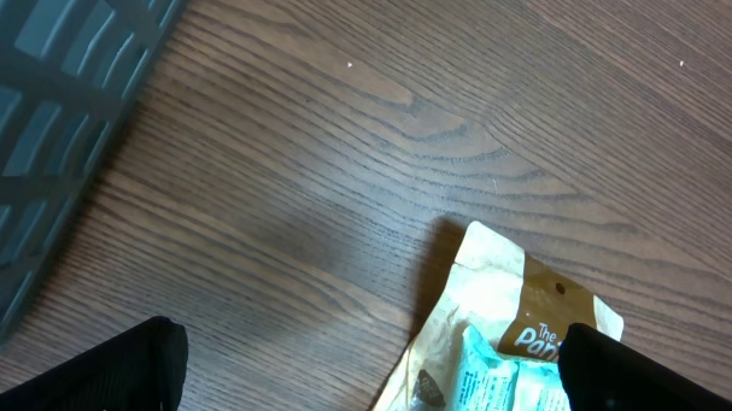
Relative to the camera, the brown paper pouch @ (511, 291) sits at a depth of 220 millimeters.
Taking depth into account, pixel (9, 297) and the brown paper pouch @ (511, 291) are 236 millimeters apart.
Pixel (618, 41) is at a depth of 267 millimeters.
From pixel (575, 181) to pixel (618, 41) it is 103 millimeters.
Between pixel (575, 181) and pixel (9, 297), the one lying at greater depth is pixel (575, 181).
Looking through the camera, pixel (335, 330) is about 241 millimeters away.
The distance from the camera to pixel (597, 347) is 82 millimeters.
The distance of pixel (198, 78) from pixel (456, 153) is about 161 millimeters.
